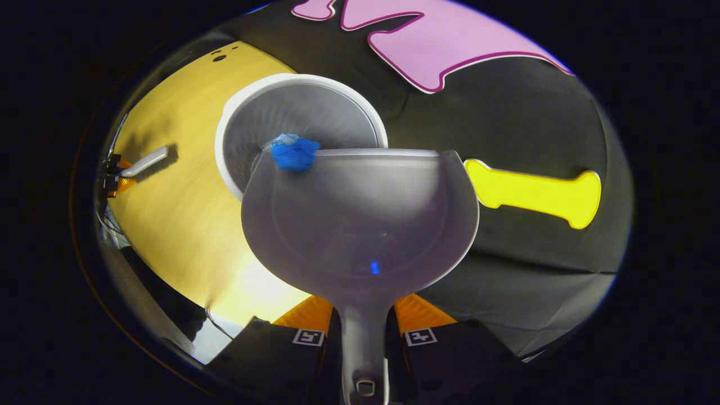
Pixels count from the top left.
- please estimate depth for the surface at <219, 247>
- 31.0 centimeters.
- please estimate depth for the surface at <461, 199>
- 15.9 centimeters.
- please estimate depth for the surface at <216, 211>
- 31.0 centimeters.
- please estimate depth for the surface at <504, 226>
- 34.2 centimeters.
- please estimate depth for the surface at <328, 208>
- 18.4 centimeters.
